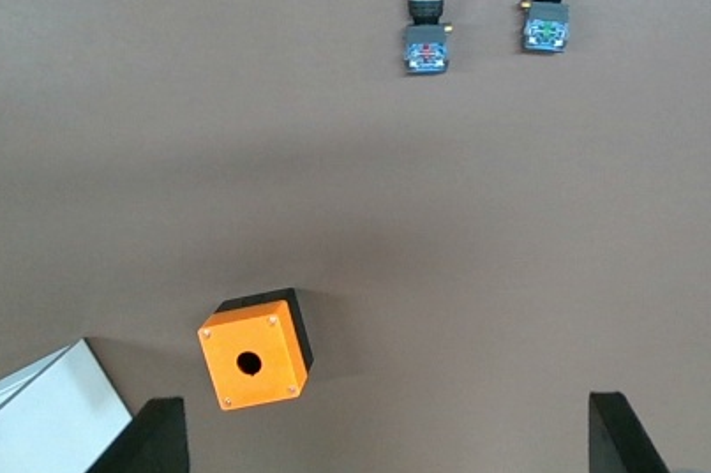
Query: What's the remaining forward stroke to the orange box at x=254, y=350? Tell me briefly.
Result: Close to 40.0 centimeters.
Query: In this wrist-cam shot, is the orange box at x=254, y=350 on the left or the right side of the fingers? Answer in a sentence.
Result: I'd say left.
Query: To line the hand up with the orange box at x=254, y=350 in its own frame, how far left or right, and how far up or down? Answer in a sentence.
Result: It's 13.6 centimeters left and 15.0 centimeters down.
